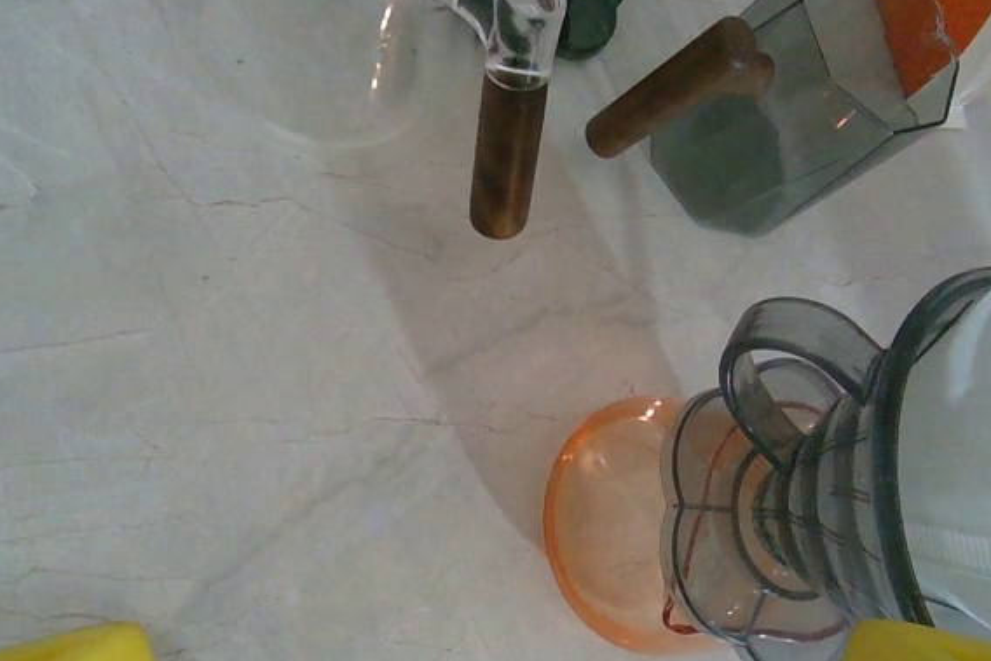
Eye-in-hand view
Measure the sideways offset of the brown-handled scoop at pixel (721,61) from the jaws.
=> Right 79 millimeters.
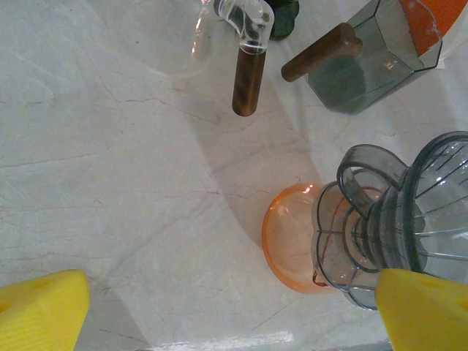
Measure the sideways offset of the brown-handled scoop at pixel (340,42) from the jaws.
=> Right 90 millimeters.
